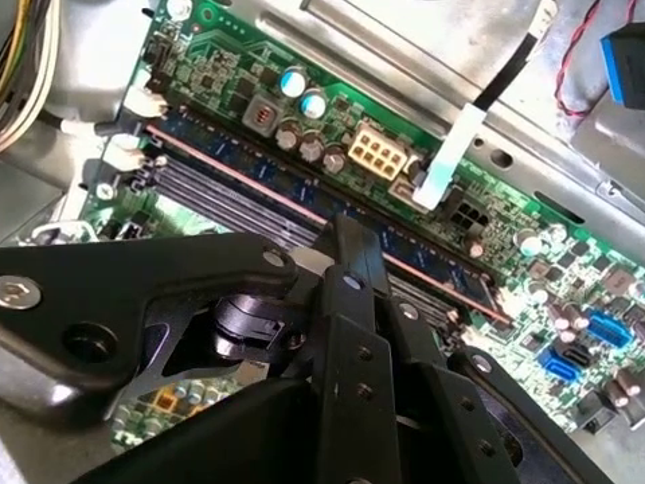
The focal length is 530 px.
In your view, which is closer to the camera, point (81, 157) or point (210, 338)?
point (210, 338)

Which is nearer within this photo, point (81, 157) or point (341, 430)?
point (341, 430)

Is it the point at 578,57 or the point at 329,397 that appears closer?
the point at 329,397

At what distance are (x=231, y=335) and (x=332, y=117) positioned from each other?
10.4 centimetres

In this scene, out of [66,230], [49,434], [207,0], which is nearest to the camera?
[49,434]

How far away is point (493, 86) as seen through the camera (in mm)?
180

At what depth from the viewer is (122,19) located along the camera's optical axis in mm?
186

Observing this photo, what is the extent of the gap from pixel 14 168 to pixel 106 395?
17.4 cm

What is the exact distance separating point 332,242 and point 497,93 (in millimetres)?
82

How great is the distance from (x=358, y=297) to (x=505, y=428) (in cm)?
4.0

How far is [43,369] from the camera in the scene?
0.063 m

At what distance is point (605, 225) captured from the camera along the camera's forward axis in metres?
0.216

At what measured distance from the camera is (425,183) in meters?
0.177

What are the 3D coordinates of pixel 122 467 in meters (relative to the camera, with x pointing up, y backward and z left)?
(-0.026, -0.060, 0.023)

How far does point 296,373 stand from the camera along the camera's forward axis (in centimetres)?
9.8

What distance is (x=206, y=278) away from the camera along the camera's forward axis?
0.312ft

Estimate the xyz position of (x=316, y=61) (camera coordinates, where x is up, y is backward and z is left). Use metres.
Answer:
(0.062, -0.186, 0.002)

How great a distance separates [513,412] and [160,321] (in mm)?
71

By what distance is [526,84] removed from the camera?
0.196 m

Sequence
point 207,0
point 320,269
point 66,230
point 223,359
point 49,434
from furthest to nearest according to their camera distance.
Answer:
point 66,230
point 207,0
point 320,269
point 223,359
point 49,434

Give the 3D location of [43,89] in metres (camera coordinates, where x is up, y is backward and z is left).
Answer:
(0.053, -0.186, 0.097)

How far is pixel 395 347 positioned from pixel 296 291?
0.024 meters

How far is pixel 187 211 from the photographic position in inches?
8.11
